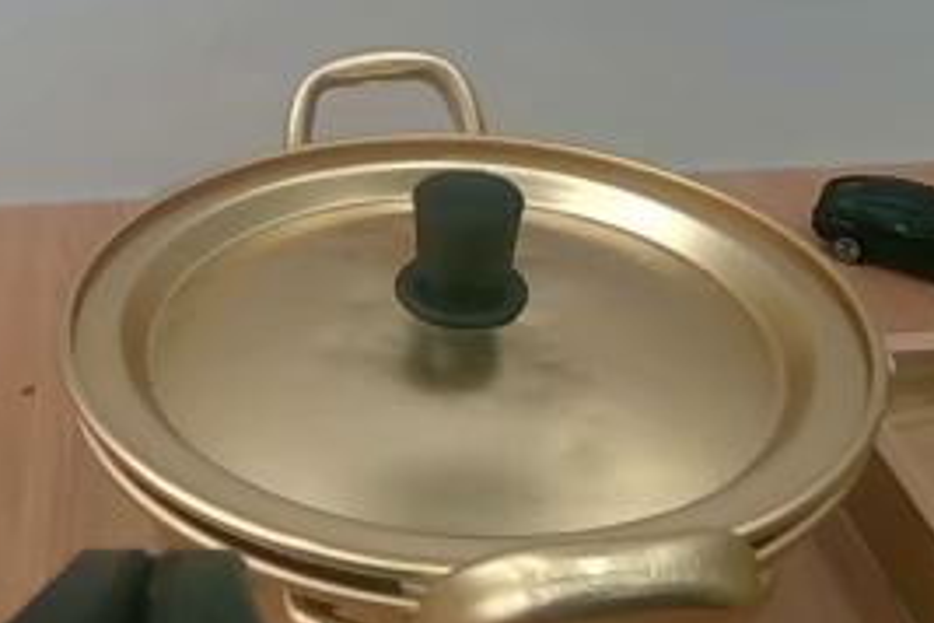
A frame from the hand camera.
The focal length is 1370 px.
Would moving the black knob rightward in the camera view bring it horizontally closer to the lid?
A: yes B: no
A
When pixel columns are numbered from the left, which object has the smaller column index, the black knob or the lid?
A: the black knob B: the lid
A
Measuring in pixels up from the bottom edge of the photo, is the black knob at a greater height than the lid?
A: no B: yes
B
